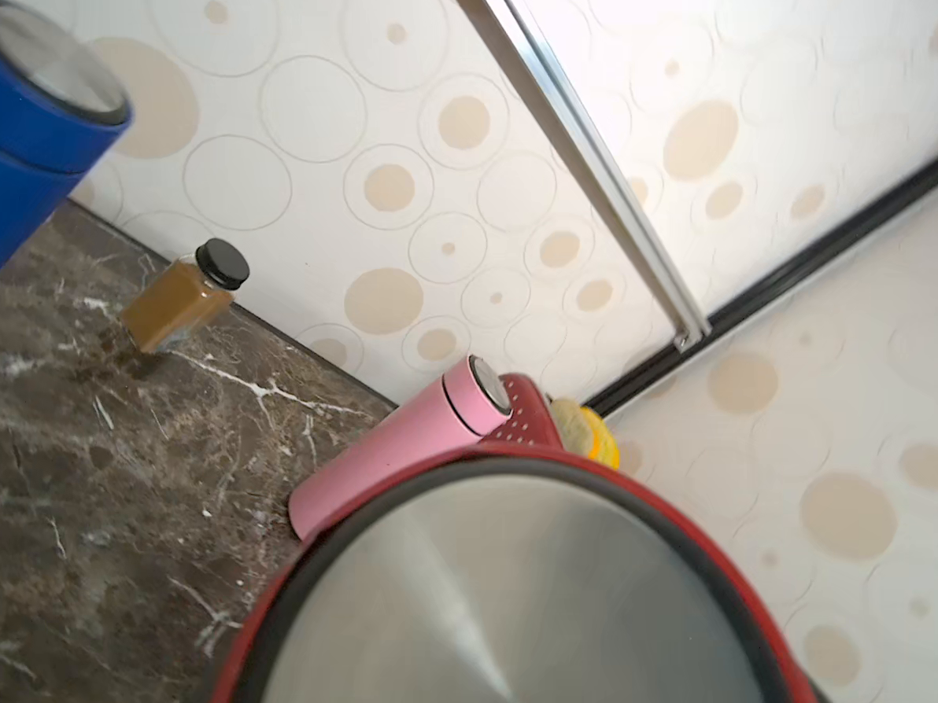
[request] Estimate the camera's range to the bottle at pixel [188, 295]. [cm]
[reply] 43.7
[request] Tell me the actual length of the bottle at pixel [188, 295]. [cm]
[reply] 11.2
